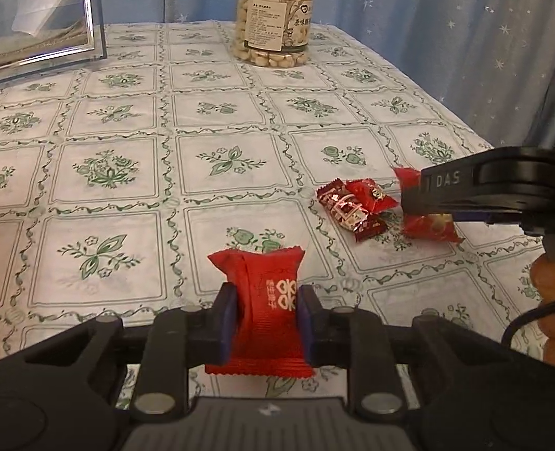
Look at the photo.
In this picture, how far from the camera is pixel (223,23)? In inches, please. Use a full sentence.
Measured from the camera, pixel (223,23) is 24.3 inches away.

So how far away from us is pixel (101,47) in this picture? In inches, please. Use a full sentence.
The scene depth at pixel (101,47) is 16.2 inches.

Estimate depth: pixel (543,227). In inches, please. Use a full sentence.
Along the camera's viewing axis, pixel (543,227) is 6.0 inches out.

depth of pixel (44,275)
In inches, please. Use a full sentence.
Measured from the camera, pixel (44,275) is 8.0 inches away.

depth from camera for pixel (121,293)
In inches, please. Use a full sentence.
In camera coordinates, pixel (121,293) has a depth of 8.1 inches.

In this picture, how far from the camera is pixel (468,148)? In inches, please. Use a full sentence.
Pixel (468,148) lies at roughly 15.0 inches from the camera.

